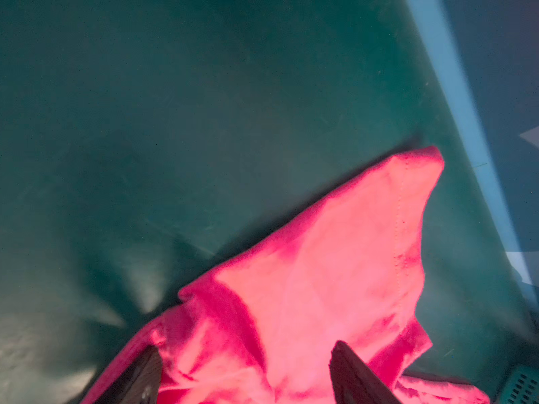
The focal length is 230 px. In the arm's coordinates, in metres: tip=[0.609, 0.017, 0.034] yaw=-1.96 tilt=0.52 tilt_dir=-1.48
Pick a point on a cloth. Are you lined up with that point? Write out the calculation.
Cloth: at (329, 262)
Going straight down, the gripper lands at: (234, 328)
Offset right in the picture ~ 0.064 m
Offset up in the picture ~ 0.014 m
Picture right, in the arm's axes = (cos(yaw), sin(yaw)) = (cos(-1.96), sin(-1.96)) = (-0.379, -0.925)
Picture up, in the arm's axes = (-sin(yaw), cos(yaw)) = (0.925, -0.379)
Move = offset right * picture right + offset up * picture up = 0.064 * (-0.379, -0.925) + 0.014 * (0.925, -0.379) = (-0.011, -0.065) m
Target = tip + move = (0.609, 0.017) + (-0.011, -0.065) = (0.598, -0.048) m
Distance to move = sqrt((-0.011)**2 + (-0.065)**2) = 0.066 m
Lined up (within 0.02 m)? 0.066 >= 0.02, so no
